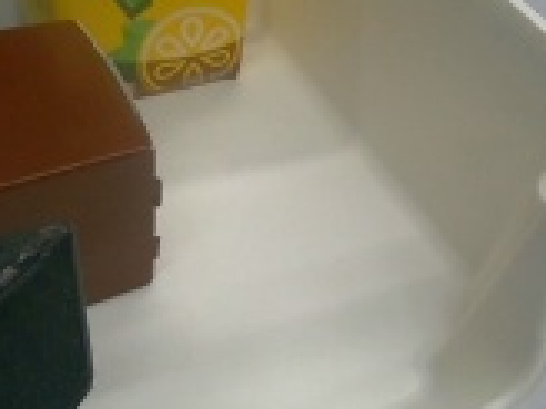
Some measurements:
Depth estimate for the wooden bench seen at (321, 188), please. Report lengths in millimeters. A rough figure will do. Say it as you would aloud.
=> wooden bench not found
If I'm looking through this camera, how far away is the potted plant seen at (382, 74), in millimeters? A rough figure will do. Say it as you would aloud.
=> no potted plant in this image
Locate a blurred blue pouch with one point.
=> not in the image
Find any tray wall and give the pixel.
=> (447, 108)
